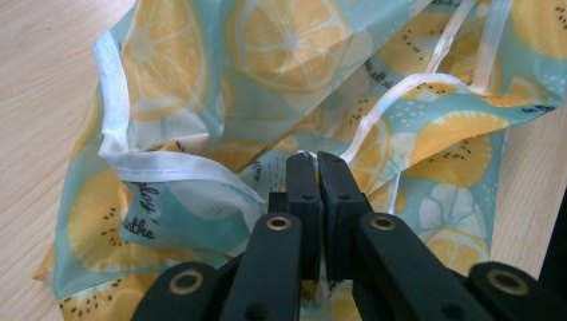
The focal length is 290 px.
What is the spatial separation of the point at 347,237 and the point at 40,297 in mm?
167

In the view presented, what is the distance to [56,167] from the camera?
19.0 cm

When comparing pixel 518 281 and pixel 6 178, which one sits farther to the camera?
pixel 6 178

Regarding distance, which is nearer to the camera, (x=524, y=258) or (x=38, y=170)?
(x=524, y=258)

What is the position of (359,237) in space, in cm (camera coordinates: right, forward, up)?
(1.8, 6.9, -1.8)

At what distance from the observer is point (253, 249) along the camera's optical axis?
0.200ft

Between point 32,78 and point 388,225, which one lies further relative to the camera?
point 32,78

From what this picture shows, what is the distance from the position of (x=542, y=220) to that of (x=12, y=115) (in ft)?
1.16

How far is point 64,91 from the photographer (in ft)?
0.75

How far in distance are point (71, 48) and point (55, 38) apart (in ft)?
0.09

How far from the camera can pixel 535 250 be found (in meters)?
0.14

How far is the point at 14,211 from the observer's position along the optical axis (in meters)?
0.18

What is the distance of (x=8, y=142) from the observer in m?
0.20

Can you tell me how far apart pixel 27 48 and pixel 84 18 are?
5.7 centimetres

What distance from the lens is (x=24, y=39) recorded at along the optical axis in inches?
10.54

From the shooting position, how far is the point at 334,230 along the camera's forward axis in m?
0.08

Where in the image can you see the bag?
(281, 46)

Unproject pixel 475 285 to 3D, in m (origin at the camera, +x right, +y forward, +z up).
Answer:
(0.036, 0.054, -0.024)
